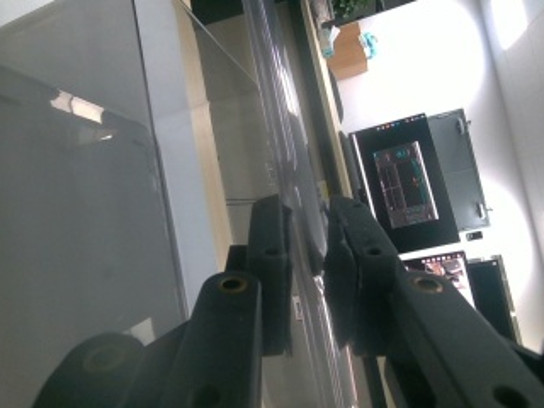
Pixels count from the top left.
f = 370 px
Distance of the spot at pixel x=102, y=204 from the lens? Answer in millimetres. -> The spot at pixel x=102, y=204 sits about 232 mm away.
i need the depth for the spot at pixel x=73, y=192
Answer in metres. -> 0.212 m, roughly.
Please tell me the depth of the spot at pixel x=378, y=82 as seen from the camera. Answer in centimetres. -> Maybe 395.1 cm.
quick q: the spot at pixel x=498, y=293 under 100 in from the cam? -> No.
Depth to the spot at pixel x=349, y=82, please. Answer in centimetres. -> I'd estimate 401.4 cm.
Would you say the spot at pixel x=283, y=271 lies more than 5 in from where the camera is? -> No.
